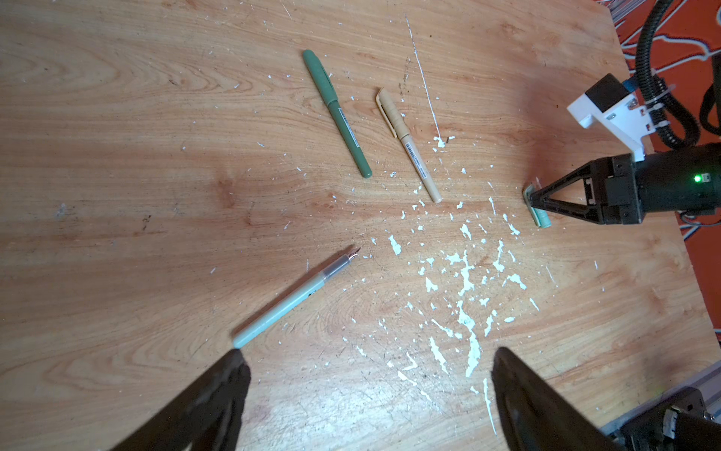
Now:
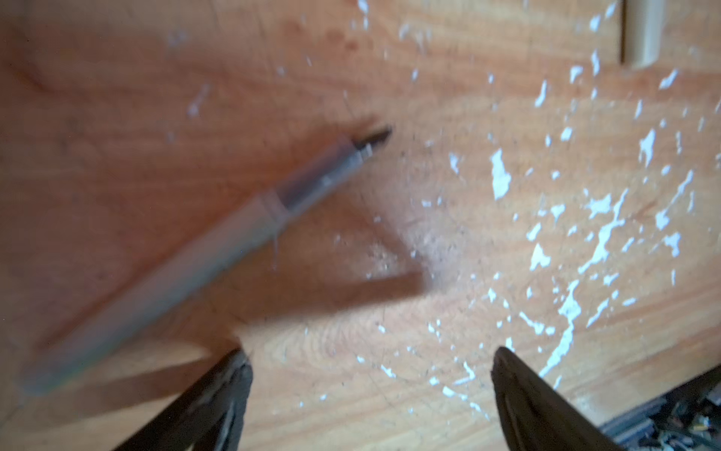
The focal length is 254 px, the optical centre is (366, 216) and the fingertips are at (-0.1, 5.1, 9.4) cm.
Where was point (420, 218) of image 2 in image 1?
[363, 263]
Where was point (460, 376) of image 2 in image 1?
[407, 363]
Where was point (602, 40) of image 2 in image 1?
[421, 196]
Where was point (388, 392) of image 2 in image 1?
[363, 368]
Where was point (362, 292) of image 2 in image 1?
[342, 298]
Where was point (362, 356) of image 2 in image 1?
[346, 337]
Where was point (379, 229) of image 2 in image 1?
[347, 267]
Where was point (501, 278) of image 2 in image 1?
[412, 295]
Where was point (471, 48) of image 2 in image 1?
[371, 203]
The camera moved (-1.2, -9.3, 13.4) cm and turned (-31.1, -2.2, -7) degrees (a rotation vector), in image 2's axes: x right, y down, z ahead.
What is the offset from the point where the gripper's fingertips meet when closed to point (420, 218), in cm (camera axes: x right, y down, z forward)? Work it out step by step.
Match in image 1: (363, 263)
Lens distortion: small, but non-square pixels can throw off triangulation
Estimated depth ≈ 10.2 cm
Right of the camera = (x - centre x) · depth / focal length = (420 - 366) · 10.2 / 254 = 2.2 cm
Down from the camera = (y - centre y) · depth / focal length = (218 - 216) · 10.2 / 254 = 0.1 cm
Offset = (right, down, depth) - fingertips = (2.2, 0.1, 10.2) - (-0.1, 5.1, 9.4) = (2.3, -5.0, 0.8) cm
Between the fingers? no
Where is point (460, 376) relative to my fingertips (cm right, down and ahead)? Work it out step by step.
Match in image 1: (407, 363)
Lens distortion: small
With the camera's turn undone = (407, 363) rotated by (31.1, 2.2, 7) degrees = (403, 216)
Disparity in y = 216 - 376 = -160 px
Pixels from centre = 216 - 216 = 0 px
Depth = (focal length · move down - pixels from centre · move ahead) / disparity = (254 · (-9.3) - 0 · 13.4) / (-160) = (-2362.2 - 0) / (-160) = -2362.2 / (-160) = 14.8 cm
Right of the camera ≈ 5.5 cm
Down from the camera ≈ 8.7 cm
Offset = (right, down, depth) - fingertips = (5.5, 8.7, 14.8) - (-0.1, 5.1, 9.4) = (5.6, 3.6, 5.4) cm
Between the fingers? no
